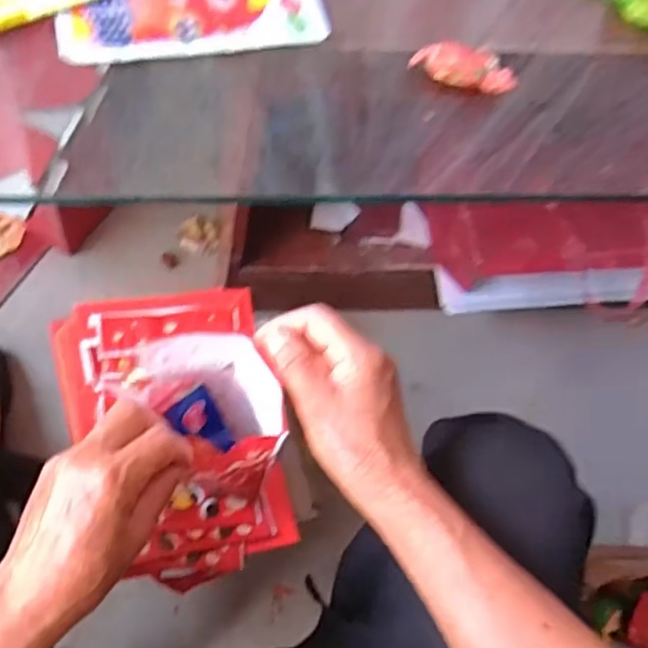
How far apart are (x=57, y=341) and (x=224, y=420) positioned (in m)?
0.229

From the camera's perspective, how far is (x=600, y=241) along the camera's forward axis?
0.778m

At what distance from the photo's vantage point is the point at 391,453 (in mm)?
349

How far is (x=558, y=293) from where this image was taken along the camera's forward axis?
0.780 metres

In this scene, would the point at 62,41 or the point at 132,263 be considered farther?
the point at 132,263

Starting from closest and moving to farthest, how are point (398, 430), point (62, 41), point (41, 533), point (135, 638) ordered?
point (41, 533) < point (398, 430) < point (62, 41) < point (135, 638)

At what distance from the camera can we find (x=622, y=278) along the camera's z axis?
77.5 cm

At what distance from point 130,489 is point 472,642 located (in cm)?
19.4

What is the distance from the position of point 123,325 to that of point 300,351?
1.023 ft

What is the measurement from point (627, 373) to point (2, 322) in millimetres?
889

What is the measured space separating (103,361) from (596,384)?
710 mm

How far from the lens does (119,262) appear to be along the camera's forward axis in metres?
0.897

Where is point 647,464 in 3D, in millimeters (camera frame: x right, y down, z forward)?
(437, 204, 935)

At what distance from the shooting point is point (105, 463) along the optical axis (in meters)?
0.310

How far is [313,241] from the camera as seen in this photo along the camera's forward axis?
834 mm

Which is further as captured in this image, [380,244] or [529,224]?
[380,244]

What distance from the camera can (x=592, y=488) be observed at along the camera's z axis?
0.942 m

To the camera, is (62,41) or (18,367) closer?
(62,41)

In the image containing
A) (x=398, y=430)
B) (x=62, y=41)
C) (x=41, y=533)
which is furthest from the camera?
(x=62, y=41)

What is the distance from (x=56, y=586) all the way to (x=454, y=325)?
75.1 centimetres

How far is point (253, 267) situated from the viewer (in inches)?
32.14

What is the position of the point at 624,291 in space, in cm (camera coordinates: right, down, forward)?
(32.6, -2.8, 77.6)

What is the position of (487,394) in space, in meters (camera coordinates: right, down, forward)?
(0.233, 0.113, 0.972)
